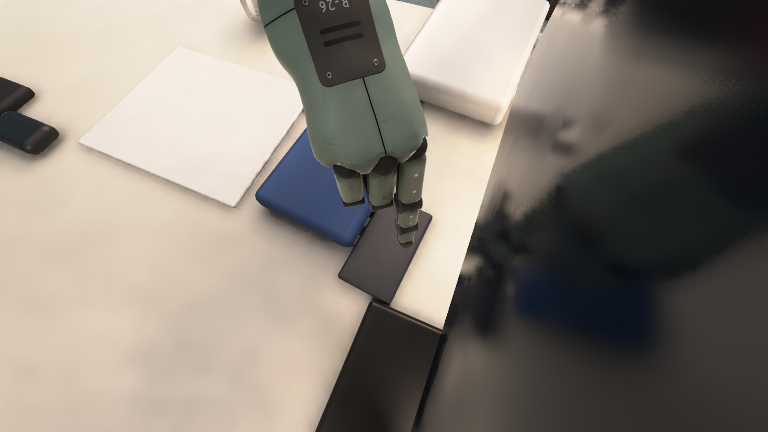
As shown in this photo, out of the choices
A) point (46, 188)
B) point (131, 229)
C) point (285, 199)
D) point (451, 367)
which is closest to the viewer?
point (451, 367)

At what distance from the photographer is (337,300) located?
35.5 cm

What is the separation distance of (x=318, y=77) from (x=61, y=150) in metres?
0.612

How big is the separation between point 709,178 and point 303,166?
408mm

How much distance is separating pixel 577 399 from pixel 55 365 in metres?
0.544

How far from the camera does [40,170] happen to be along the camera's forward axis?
0.445 meters

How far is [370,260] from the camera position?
1.197 ft

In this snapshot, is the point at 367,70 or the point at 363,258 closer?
the point at 367,70

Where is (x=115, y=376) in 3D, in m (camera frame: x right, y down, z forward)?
(-0.321, 0.192, 0.325)

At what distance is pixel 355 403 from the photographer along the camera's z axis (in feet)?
0.975

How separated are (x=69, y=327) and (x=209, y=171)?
26.1cm

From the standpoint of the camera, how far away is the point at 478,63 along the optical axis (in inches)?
17.81

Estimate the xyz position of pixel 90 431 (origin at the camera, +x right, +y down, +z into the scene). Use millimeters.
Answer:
(-328, 241, 304)

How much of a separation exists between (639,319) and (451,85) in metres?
0.476

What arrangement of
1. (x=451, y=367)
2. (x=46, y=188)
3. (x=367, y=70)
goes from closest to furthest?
1. (x=451, y=367)
2. (x=367, y=70)
3. (x=46, y=188)

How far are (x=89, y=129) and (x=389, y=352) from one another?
24.77 inches

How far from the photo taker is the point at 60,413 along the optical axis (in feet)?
1.022

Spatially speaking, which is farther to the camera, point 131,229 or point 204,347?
point 131,229

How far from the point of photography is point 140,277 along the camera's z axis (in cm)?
37.2

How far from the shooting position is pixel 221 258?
0.380 m

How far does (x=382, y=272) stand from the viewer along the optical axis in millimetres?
358

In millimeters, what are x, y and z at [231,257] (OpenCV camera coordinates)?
(-213, 58, 380)

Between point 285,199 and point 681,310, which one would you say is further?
point 285,199
